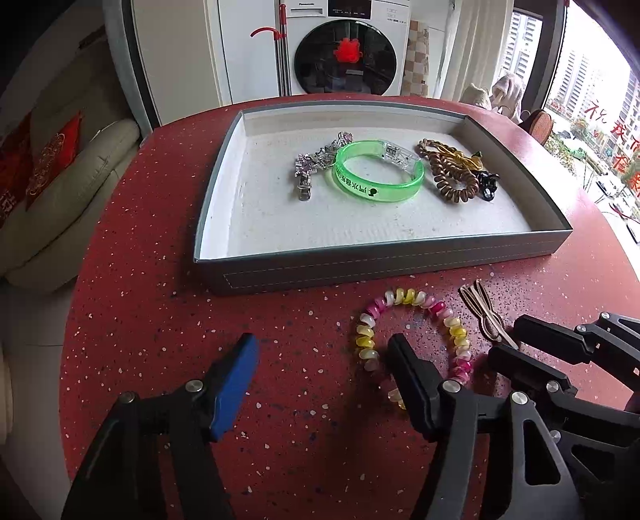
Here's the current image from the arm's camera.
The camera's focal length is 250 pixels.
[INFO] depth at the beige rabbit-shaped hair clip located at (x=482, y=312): 131 mm
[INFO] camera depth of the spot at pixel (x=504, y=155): 199 mm
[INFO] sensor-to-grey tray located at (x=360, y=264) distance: 127 mm
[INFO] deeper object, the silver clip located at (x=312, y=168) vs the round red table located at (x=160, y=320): the silver clip
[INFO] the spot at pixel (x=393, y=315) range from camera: 133 mm
